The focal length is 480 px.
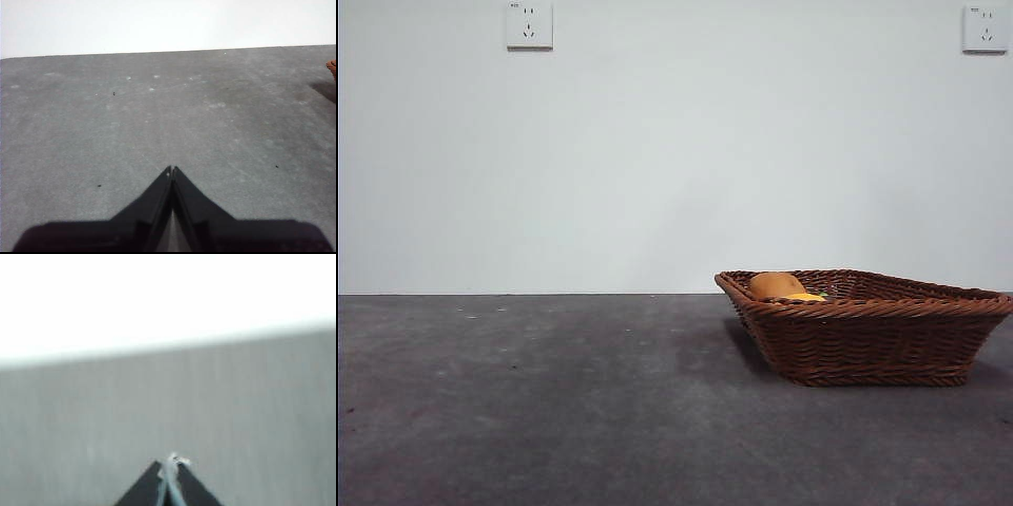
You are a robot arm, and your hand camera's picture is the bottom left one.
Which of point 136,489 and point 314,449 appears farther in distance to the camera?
point 314,449

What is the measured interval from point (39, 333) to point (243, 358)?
0.976 feet

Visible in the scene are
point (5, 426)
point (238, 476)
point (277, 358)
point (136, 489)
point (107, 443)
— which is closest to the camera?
point (136, 489)

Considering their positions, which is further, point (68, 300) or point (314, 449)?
point (68, 300)

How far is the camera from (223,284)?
66.0 centimetres

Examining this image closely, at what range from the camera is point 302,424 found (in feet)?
1.992

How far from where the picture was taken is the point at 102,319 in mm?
684

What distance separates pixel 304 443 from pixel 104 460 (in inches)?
9.64

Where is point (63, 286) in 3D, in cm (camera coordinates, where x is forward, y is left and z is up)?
(64.8, 13.9, 12.5)

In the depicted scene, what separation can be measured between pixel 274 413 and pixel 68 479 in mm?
272

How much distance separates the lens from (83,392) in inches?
27.22

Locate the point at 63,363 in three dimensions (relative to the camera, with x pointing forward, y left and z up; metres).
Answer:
(0.742, 0.159, 0.025)

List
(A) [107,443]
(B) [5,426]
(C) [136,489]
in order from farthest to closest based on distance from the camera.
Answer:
(B) [5,426], (A) [107,443], (C) [136,489]

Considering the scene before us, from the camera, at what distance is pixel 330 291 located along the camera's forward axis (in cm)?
67.8

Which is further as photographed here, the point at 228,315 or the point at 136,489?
the point at 228,315

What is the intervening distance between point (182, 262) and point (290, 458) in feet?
0.936

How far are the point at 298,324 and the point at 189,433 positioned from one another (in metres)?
0.245

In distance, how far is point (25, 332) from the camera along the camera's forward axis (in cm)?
69.1

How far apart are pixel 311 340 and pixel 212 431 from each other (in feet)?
0.761

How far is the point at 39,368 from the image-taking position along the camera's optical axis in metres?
0.742

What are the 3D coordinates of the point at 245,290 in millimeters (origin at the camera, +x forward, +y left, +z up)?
(668, -107, 125)

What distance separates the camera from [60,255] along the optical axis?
2.028ft

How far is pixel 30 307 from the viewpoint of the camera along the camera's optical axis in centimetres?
66.5
